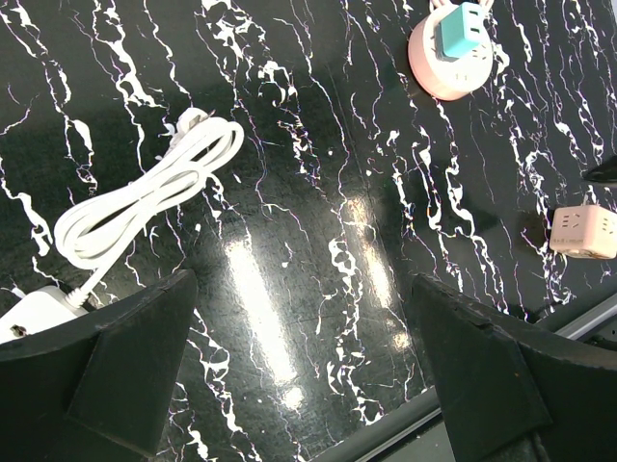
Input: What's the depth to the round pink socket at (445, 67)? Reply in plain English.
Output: It's roughly 41.6 centimeters from the lens.
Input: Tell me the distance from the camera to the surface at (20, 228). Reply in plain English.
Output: The surface at (20, 228) sits about 29.6 centimeters away.
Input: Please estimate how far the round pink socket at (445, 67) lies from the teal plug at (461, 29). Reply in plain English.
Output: 4.6 centimeters
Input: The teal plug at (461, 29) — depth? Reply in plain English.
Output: Somewhere near 37.6 centimeters.
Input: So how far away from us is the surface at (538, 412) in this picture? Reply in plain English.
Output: Around 7.1 centimeters.
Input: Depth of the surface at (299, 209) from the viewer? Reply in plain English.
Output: 38.0 centimeters or so.
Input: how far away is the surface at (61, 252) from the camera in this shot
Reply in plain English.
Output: It's about 28.3 centimeters away.
